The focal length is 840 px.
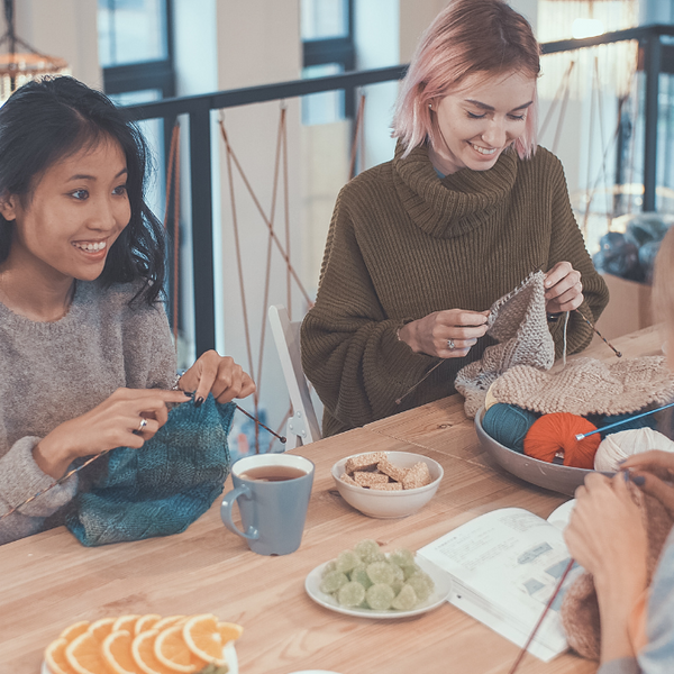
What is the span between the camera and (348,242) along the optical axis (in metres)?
1.61

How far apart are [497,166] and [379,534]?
88cm

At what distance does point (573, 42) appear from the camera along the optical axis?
257cm

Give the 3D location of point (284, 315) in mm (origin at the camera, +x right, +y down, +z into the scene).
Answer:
(-97, -41, 1566)

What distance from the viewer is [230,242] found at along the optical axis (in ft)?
13.4

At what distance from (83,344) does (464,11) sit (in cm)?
86

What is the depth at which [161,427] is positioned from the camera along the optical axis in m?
1.01

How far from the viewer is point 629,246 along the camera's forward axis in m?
2.76

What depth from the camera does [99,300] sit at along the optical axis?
127cm

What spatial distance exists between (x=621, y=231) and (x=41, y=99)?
2.20 meters

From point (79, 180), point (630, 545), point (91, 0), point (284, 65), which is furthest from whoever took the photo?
point (284, 65)

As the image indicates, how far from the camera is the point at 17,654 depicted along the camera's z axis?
0.74 meters

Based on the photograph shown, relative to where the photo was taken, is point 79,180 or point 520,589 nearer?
point 520,589

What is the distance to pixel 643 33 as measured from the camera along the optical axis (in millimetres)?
2756

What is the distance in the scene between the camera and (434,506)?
1.01 m

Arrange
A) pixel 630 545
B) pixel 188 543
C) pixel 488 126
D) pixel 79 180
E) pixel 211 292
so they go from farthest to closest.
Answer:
pixel 211 292, pixel 488 126, pixel 79 180, pixel 188 543, pixel 630 545

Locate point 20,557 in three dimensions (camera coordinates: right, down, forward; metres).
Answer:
(-0.34, 0.24, 0.90)

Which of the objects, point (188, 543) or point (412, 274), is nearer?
point (188, 543)

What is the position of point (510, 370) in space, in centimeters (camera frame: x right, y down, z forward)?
(25, 5, 121)

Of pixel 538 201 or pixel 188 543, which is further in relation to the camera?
pixel 538 201

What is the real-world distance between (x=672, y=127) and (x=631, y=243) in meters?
2.76

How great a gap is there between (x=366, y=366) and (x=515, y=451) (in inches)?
18.5

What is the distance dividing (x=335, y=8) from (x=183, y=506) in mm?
4221
